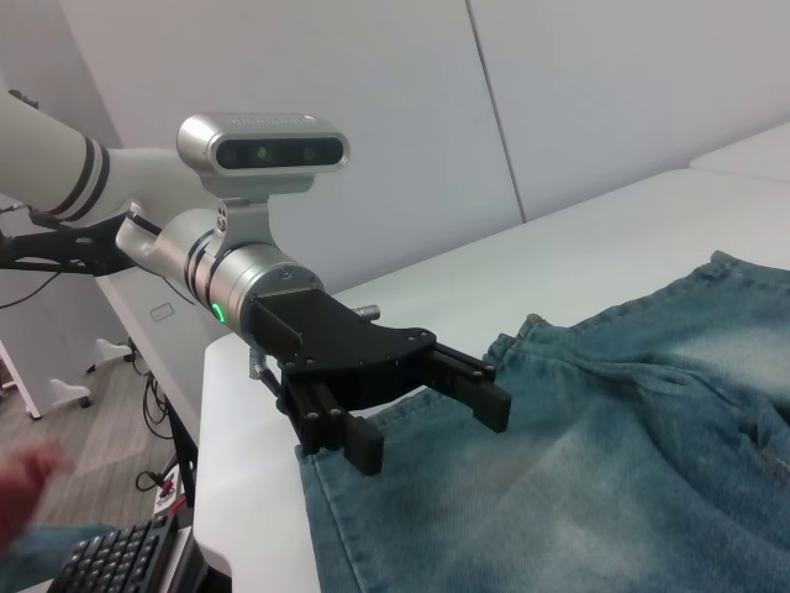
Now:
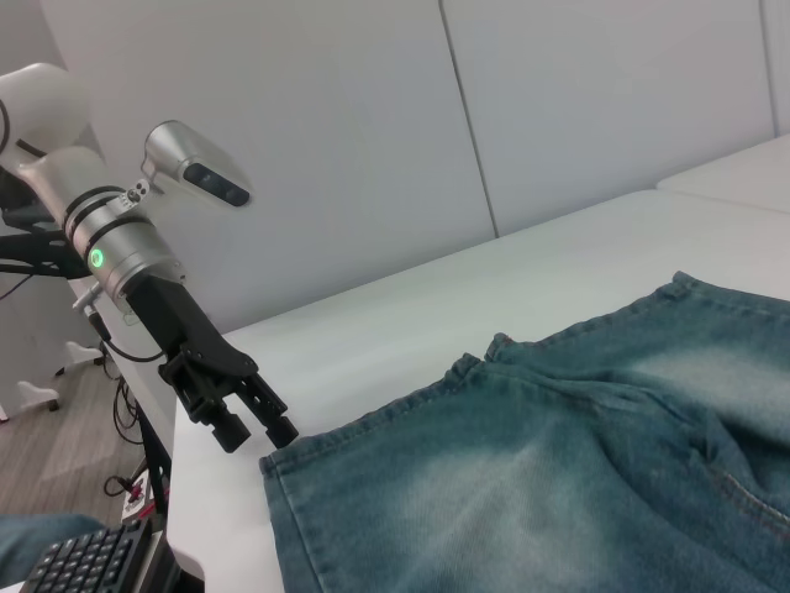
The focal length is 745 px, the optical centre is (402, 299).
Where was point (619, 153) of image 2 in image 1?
[649, 133]
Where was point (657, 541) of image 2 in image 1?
[709, 529]
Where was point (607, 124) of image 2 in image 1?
[637, 103]
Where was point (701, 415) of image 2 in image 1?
[752, 399]
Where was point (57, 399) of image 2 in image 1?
[88, 396]
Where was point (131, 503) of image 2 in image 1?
[162, 498]
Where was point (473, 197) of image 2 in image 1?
[500, 181]
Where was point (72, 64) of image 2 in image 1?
[94, 57]
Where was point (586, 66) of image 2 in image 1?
[615, 44]
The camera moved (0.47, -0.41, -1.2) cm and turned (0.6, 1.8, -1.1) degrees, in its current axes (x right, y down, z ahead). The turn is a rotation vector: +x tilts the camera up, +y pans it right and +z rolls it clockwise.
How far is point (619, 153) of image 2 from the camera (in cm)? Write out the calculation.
In image 1: (649, 133)
Lens distortion: small
With the camera's turn undone = (649, 133) rotated by (-0.6, -1.8, 1.1) degrees = (626, 147)
Parallax in x = 626 - 619 = 7 px, too small to triangulate
Depth ≈ 93.2 cm
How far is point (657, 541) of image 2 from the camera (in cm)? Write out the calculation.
In image 1: (709, 529)
Lens distortion: small
With the camera's turn undone = (709, 529) rotated by (-0.6, -1.8, 1.1) degrees = (678, 540)
Parallax in x = 678 - 657 = 21 px
Pixels from centre = 678 - 402 = 276 px
Depth = (focal length × move right - pixels from centre × move ahead) / parallax = (745 × 0.47 - 276 × (-1.2)) / 21 = (350.15 - (-331.2)) / 21 = 681.35 / 21 = 32.4 cm
